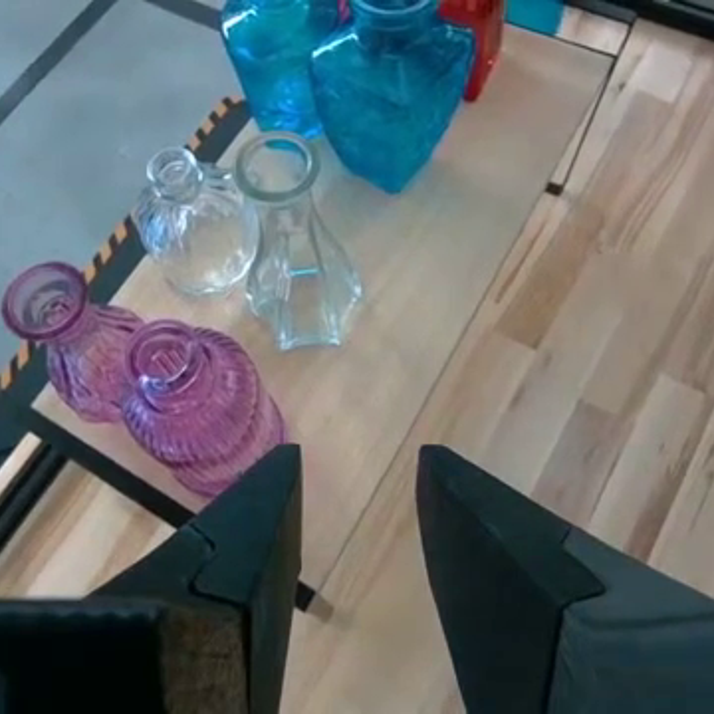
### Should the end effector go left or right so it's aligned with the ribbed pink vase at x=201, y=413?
Left.

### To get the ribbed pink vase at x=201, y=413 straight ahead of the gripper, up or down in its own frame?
Down.

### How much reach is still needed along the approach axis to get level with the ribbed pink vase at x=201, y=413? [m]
0.136 meters.

